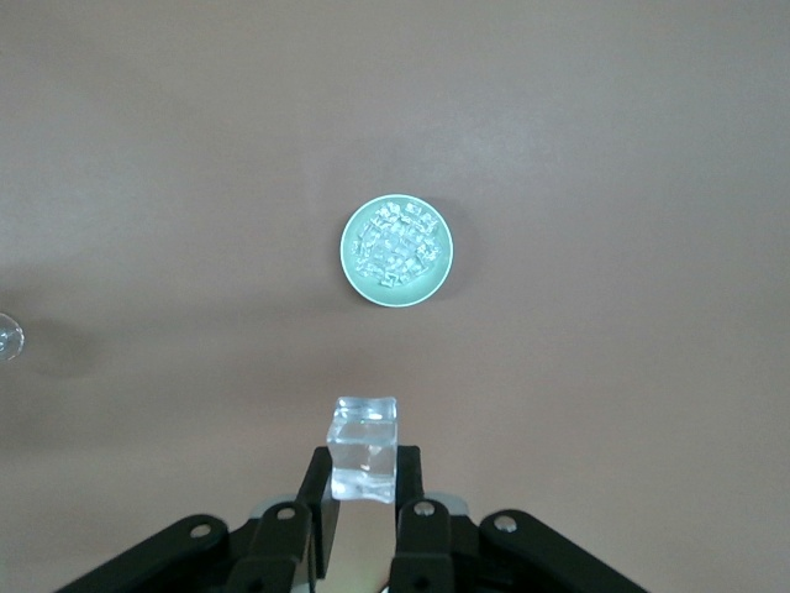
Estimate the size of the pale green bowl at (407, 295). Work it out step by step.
Actual size ~ 13.7 cm
Edges: (396, 194), (396, 307)
Apparent size = 307 - 194 = 113 px
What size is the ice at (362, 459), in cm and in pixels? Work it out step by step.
Actual size ~ 3.5 cm
Edges: (362, 398), (362, 498)
Apparent size = 498 - 398 = 100 px
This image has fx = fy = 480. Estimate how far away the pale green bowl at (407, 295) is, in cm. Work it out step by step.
Depth = focal length * actual size / apparent size = 480 * 13.7 / 113 = 58.2 cm
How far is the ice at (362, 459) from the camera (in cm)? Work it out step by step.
Depth = focal length * actual size / apparent size = 480 * 3.5 / 100 = 16.8 cm
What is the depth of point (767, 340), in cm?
64.1
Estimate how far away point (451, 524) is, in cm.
11.6
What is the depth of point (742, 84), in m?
0.58
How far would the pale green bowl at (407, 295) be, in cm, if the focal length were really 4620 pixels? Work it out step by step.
Depth = focal length * actual size / apparent size = 4620 * 13.7 / 113 = 560.1 cm
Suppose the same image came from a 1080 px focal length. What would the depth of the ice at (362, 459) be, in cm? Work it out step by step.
Depth = focal length * actual size / apparent size = 1080 * 3.5 / 100 = 37.8 cm
